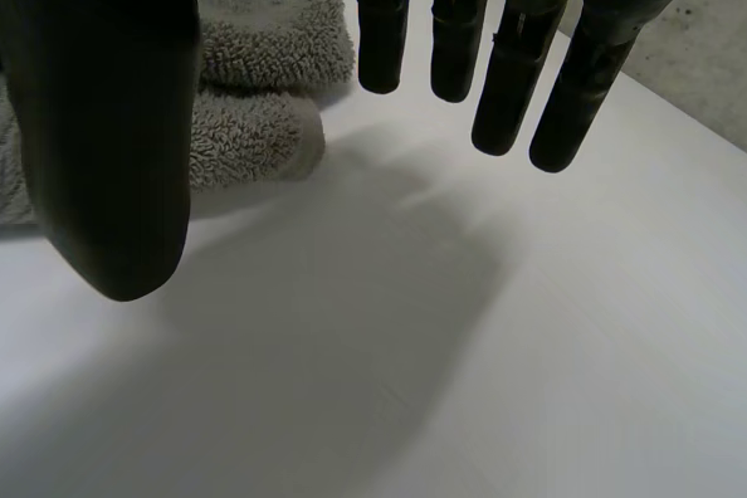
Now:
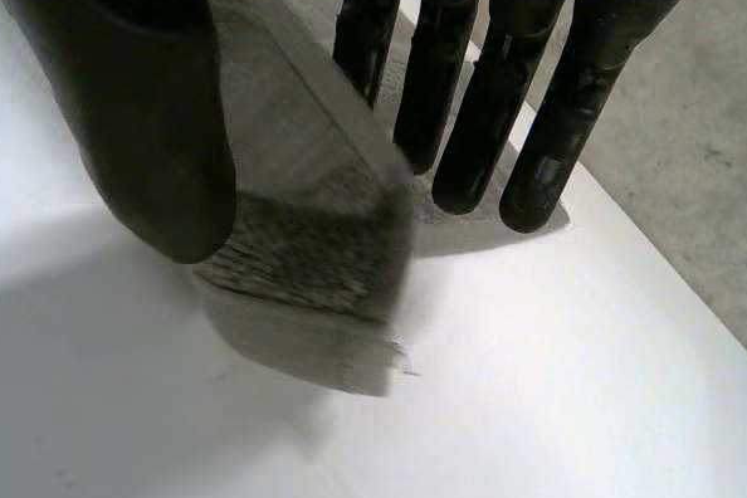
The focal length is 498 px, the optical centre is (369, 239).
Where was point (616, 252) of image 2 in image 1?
out of view
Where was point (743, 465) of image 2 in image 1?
out of view
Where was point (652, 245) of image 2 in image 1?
out of view
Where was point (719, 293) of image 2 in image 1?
out of view
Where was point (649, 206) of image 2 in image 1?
out of view
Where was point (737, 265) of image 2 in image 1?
out of view
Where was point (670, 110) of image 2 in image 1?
out of view
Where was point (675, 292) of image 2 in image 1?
out of view
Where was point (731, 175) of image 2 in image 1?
out of view
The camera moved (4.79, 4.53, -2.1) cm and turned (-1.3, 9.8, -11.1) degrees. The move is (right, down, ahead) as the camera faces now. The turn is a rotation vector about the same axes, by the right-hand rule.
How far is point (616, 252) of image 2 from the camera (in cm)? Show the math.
Match in image 1: out of view, so can't triangulate
Depth by eye ≈ 47.8 cm
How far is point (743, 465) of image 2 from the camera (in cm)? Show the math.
Match in image 1: out of view, so can't triangulate
Depth by eye ≈ 34.9 cm
